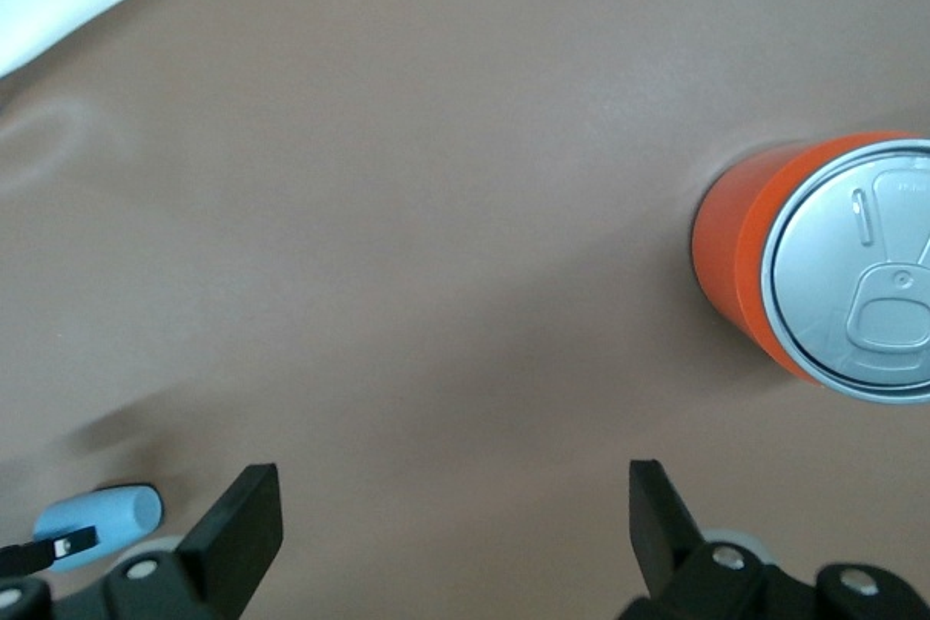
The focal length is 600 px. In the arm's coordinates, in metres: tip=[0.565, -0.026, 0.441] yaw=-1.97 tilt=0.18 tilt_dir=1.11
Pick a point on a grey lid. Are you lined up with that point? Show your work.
Grey lid: pixel (870, 275)
Where the gripper would land: (559, 267)
Error right in the picture ≈ 0.206 m
Error up in the picture ≈ 0.022 m
Picture right, in the arm's axes = (cos(yaw), sin(yaw)) = (cos(-1.97), sin(-1.97)) = (-0.389, -0.921)
Picture up, in the arm's axes = (-sin(yaw), cos(yaw)) = (0.921, -0.389)
Move = error right × picture right + error up × picture up = 0.206 × (-0.389, -0.921) + 0.022 × (0.921, -0.389) = (-0.060, -0.198) m
New position = tip + move = (0.565, -0.026) + (-0.060, -0.198) = (0.505, -0.224) m
Length of the move = √((-0.060)² + (-0.198)²) = 0.207 m
Lined up (within 0.02 m)? 0.207 ≥ 0.02, so no
